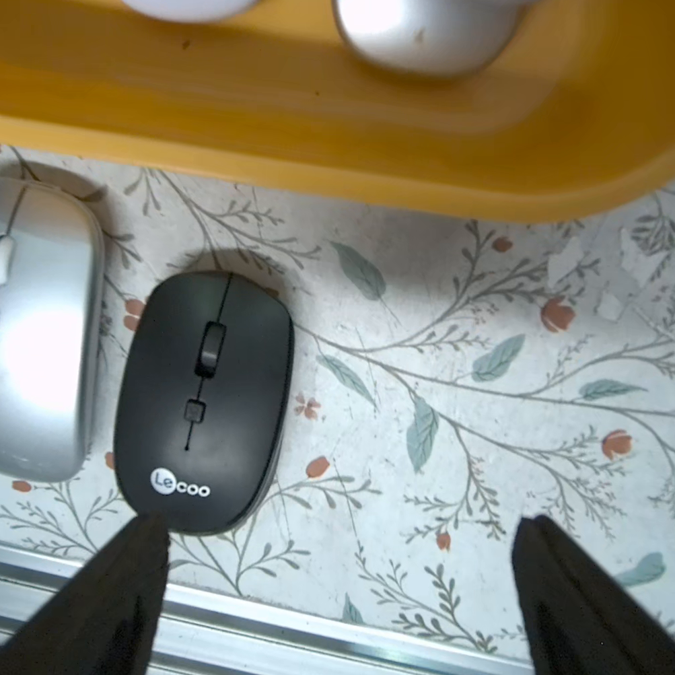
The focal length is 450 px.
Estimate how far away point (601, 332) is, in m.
0.17
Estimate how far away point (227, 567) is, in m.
0.20
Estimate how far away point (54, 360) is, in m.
0.16
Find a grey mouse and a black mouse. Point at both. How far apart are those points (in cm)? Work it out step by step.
Grey mouse: at (17, 259), depth: about 15.3 cm
Black mouse: at (210, 357), depth: about 15.6 cm
Offset in the image plane: about 7.1 cm
Depth offset = 15.6 - 15.3 = 0.3 cm
Straight-line distance = sqrt(offset in the image plane^2 + depth offset^2) = sqrt(7.1^2 + 0.3^2) = 7.1 cm
